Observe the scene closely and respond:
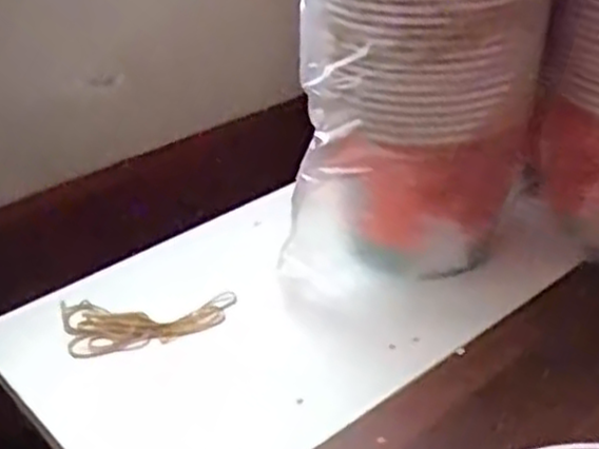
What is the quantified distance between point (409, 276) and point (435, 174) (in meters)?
0.087

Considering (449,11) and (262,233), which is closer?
(449,11)

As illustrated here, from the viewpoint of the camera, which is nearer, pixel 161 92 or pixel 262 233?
pixel 262 233

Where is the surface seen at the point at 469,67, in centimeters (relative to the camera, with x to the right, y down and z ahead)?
(12.3, -11.3, 58.0)

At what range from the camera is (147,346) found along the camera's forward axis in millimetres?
617

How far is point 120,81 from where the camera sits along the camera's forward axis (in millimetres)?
1101

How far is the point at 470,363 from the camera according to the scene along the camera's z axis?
58.1 cm

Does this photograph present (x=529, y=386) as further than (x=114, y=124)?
No

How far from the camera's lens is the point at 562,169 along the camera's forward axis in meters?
0.636

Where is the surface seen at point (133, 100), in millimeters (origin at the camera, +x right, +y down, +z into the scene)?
(-236, -176, 1127)

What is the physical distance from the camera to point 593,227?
25.90 inches

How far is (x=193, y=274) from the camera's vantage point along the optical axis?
70.1cm

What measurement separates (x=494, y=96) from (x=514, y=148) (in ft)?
0.166

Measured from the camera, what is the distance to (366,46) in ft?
1.857

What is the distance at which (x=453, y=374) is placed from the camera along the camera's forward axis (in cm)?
57.2

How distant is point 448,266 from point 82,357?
29.7 centimetres

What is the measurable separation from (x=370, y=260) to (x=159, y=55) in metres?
0.599

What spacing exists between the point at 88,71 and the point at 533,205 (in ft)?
2.145

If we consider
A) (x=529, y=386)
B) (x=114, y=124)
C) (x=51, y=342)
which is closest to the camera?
(x=529, y=386)

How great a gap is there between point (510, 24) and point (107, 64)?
25.41 inches

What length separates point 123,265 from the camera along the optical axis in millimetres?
717

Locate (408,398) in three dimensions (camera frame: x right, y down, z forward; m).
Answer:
(0.076, 0.121, 0.555)

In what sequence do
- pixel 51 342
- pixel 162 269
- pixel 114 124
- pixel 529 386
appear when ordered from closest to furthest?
1. pixel 529 386
2. pixel 51 342
3. pixel 162 269
4. pixel 114 124
